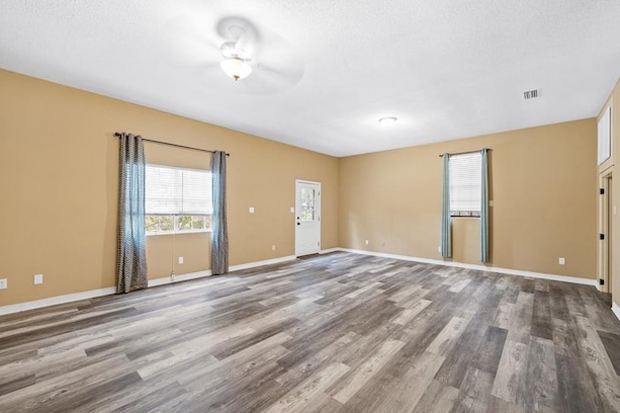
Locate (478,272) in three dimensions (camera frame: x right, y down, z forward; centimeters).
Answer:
(357, 140, 569)

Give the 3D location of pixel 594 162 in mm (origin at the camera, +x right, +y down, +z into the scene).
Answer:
(5102, -792, 4797)

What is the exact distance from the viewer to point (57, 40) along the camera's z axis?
2818 mm

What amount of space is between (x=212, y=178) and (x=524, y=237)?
643cm

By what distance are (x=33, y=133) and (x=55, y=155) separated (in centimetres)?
34

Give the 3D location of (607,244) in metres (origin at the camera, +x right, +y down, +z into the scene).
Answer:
(4.83, 0.61, 4.36)

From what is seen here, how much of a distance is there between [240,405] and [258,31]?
3.13 meters

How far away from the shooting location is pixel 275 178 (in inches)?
267

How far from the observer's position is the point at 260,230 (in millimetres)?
6441

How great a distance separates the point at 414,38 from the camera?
8.75 feet

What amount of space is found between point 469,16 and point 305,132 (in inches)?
155

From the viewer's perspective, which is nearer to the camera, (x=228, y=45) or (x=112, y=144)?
(x=228, y=45)

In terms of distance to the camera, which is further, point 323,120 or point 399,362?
point 323,120

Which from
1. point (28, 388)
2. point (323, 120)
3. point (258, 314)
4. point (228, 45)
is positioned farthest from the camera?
point (323, 120)

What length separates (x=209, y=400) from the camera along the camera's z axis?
1.90 metres

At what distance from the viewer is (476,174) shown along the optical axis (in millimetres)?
6038

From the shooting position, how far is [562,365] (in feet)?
7.60

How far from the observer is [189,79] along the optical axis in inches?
142

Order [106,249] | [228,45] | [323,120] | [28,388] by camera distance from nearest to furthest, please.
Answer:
[28,388] < [228,45] < [106,249] < [323,120]

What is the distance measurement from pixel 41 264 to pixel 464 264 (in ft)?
24.9

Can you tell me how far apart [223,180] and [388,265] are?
420 centimetres

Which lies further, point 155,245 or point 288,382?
point 155,245

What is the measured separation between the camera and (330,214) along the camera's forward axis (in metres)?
8.50
